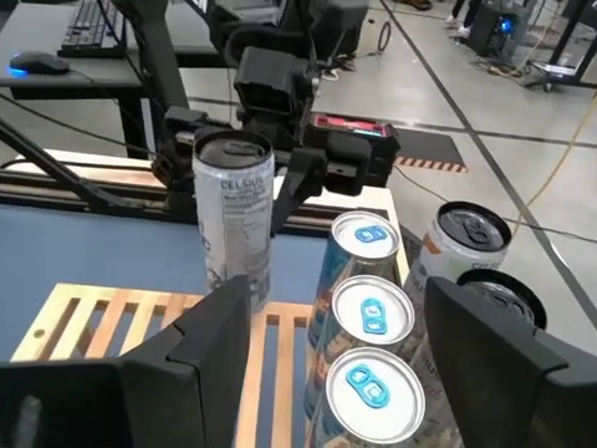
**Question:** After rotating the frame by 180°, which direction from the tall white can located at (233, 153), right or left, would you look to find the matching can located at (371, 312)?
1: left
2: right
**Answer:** 1

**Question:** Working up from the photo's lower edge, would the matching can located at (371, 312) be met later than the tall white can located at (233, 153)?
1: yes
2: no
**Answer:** 2

